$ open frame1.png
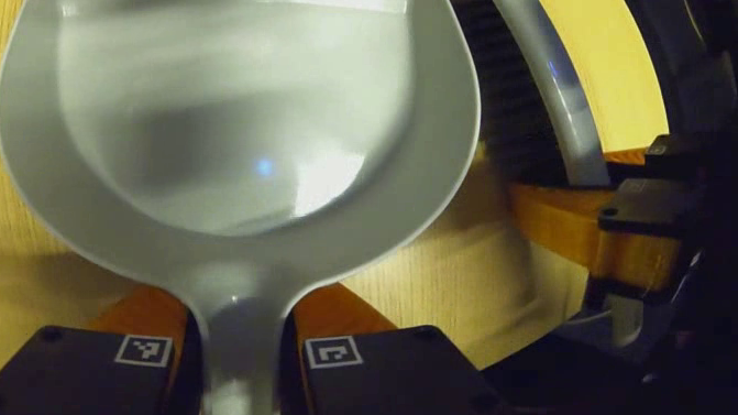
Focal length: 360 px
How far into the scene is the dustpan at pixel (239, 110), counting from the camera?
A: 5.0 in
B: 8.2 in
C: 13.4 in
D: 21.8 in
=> A
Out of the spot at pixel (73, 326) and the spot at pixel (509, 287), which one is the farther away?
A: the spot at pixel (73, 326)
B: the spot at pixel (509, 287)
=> B
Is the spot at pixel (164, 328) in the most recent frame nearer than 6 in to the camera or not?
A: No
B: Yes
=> B
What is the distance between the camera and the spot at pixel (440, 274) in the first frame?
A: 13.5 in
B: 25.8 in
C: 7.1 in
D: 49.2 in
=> C
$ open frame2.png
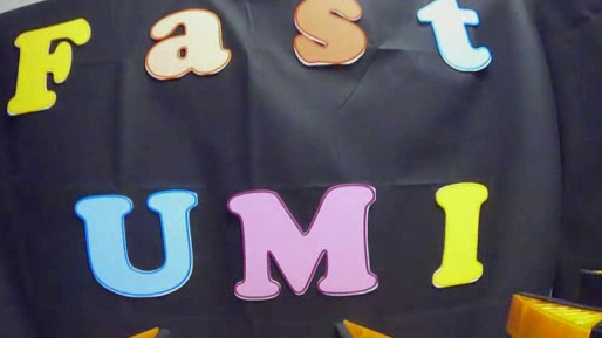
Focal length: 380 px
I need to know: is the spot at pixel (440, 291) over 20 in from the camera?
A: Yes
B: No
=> A
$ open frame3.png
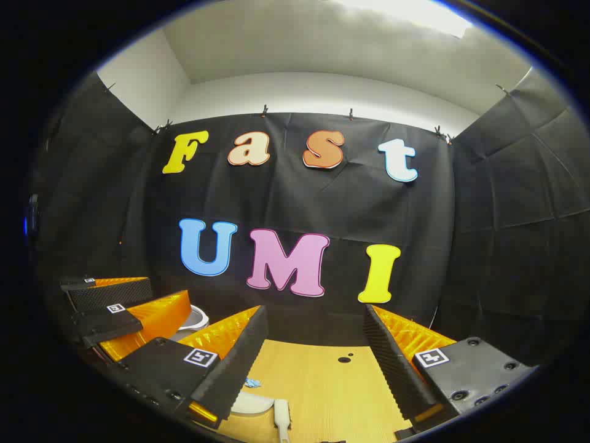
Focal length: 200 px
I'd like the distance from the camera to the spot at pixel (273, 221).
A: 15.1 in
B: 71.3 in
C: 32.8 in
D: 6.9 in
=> C
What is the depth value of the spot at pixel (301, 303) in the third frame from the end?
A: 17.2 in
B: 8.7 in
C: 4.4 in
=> C
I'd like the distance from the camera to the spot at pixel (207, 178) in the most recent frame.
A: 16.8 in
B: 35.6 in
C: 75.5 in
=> B
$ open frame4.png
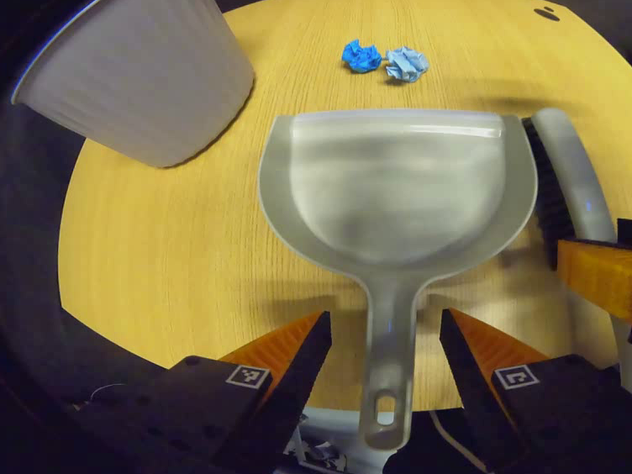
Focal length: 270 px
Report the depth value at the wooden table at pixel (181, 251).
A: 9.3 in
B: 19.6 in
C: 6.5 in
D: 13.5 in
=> A
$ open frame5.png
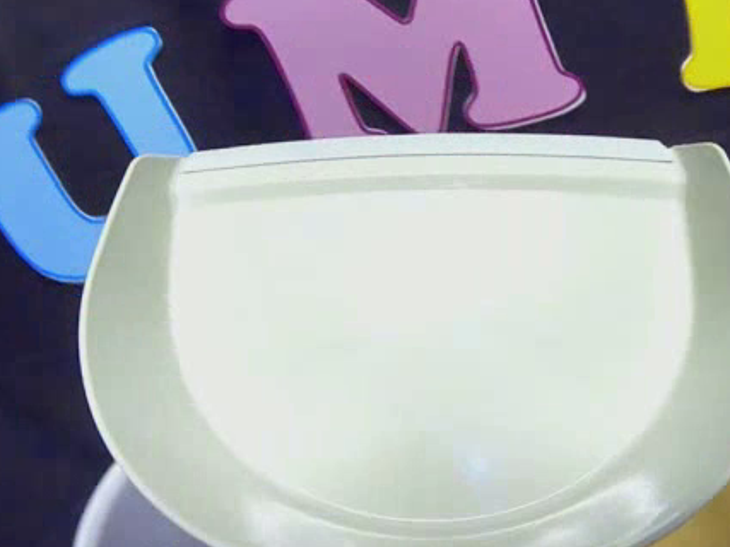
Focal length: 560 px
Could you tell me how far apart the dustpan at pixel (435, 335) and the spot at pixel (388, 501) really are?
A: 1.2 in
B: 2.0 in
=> B
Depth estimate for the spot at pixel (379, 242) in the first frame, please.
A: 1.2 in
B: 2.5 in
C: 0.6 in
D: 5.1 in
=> D
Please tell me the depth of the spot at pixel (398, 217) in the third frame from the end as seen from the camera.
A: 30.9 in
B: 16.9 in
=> A
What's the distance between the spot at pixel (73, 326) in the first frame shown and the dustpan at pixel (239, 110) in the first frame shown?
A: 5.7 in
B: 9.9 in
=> A
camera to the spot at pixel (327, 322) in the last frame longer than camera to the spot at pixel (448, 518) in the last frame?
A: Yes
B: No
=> A
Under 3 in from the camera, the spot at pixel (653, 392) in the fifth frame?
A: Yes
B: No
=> B
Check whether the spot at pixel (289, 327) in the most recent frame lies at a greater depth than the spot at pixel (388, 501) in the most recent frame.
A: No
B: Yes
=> B
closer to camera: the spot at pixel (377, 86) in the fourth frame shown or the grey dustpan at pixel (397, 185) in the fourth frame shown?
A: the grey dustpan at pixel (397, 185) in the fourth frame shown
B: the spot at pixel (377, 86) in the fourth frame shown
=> A
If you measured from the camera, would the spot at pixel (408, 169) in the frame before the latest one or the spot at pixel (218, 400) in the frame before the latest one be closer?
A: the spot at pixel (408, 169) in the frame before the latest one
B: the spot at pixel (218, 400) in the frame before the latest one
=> B
